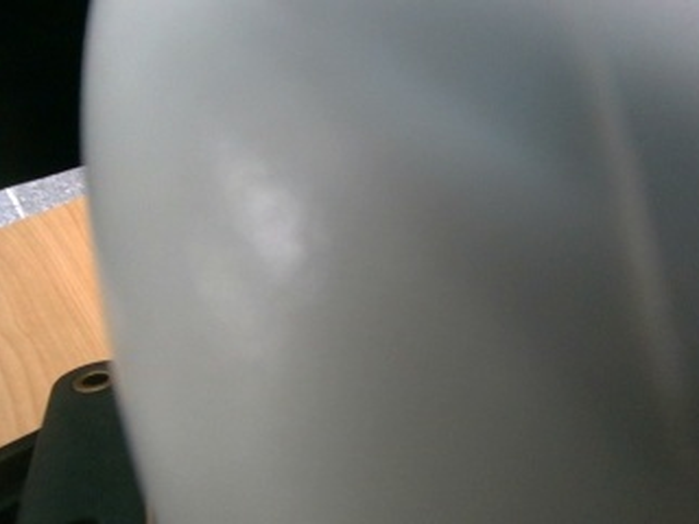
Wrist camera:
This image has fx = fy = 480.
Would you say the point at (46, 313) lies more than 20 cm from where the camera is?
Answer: Yes.
